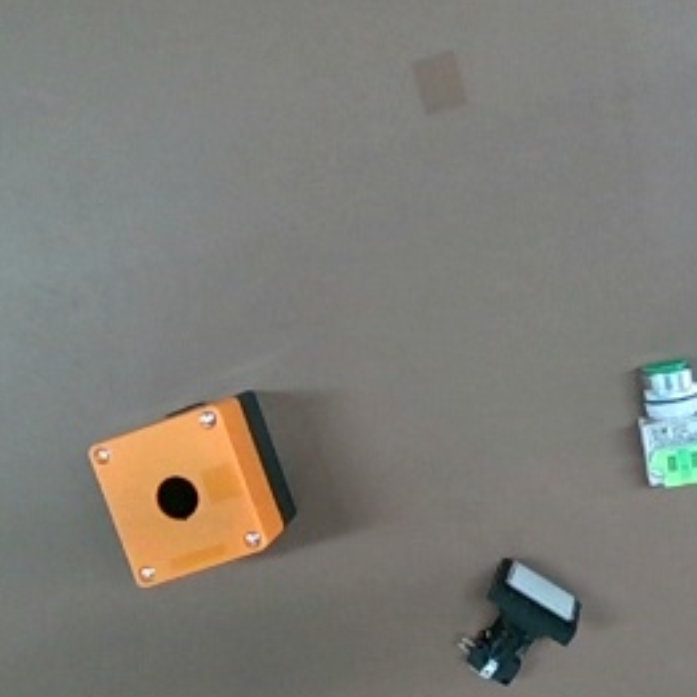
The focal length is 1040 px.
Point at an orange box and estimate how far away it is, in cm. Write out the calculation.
Location: (196, 492)
Edges: (169, 417), (220, 561)
Span in the image = √((220 - 169)² + (561 - 417)²) = 153 px
True span ≈ 7.6 cm
Depth = focal length × true span / span in the image = 1040 × 7.6 / 153 = 51.7 cm
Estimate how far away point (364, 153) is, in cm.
56.0
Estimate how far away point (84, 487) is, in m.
0.583
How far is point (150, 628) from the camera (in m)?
0.589
